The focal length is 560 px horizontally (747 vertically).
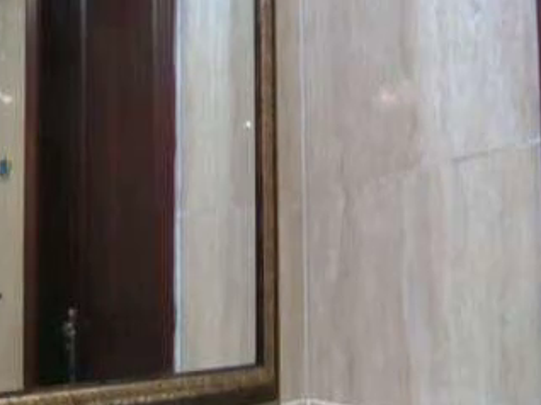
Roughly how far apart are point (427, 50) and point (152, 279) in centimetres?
75.7

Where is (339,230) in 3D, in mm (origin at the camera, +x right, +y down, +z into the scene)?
(113, 38, 981)

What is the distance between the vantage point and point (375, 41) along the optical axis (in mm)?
977

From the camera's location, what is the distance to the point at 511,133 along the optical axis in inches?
32.30

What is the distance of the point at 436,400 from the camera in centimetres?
83.2

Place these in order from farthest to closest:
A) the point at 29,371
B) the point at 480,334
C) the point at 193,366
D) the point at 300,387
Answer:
1. the point at 29,371
2. the point at 193,366
3. the point at 300,387
4. the point at 480,334

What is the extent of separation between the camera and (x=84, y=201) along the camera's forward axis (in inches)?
65.04

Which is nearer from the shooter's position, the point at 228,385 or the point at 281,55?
the point at 228,385

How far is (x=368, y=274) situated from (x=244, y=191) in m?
0.295

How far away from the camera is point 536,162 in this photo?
794 millimetres

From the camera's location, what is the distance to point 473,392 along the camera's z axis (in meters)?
0.802

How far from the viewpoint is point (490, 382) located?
2.590 feet

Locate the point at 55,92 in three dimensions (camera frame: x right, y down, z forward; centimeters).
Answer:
(-70.3, -27.1, 176.7)

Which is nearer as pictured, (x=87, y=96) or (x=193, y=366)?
(x=193, y=366)

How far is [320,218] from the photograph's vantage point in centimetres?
101.0

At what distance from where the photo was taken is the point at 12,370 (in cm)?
172.3

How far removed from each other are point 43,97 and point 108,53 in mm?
273

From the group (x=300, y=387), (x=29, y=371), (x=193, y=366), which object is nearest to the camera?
(x=300, y=387)

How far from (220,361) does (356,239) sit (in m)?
0.337

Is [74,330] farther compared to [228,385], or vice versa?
[74,330]

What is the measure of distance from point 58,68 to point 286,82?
1.052m

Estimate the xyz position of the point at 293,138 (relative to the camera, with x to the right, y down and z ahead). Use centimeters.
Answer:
(3.7, -8.5, 104.2)

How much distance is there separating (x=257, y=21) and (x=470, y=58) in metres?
0.328
